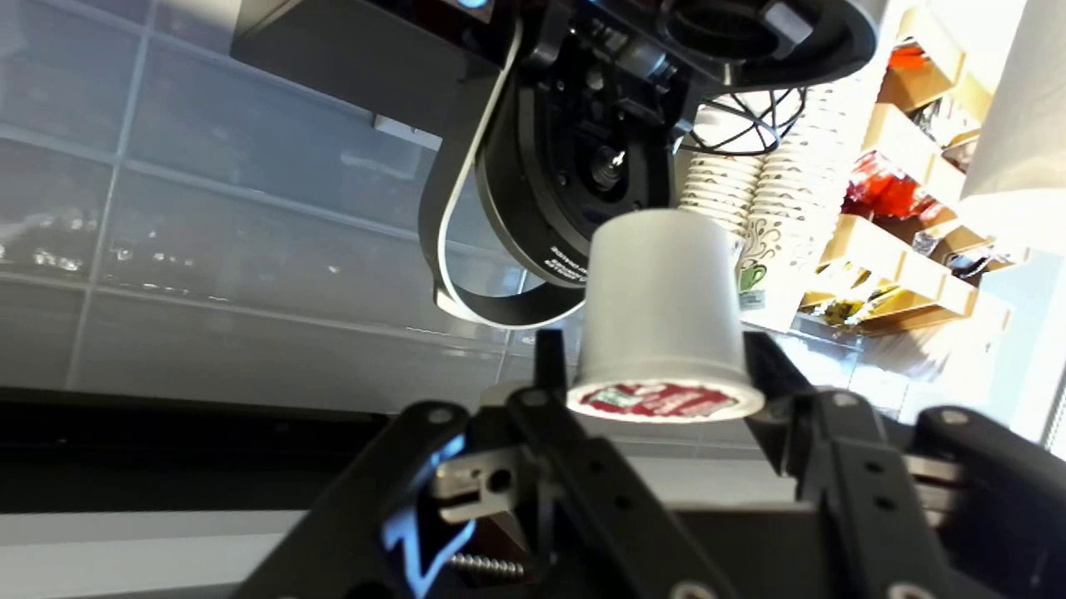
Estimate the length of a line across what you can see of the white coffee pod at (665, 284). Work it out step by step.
Actual span ≈ 5.6 cm
Edges: (665, 209), (665, 423)
Span in pixels = 423 - 209 = 214 px
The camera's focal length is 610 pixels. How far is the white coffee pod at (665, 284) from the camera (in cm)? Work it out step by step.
Distance = focal length * actual span / span in pixels = 610 * 5.6 / 214 = 16.0 cm
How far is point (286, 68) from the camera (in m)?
0.38
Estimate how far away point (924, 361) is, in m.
1.14
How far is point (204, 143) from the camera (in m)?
0.52
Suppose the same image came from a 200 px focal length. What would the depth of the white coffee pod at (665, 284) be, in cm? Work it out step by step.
Distance = focal length * actual span / span in pixels = 200 * 5.6 / 214 = 5.2 cm
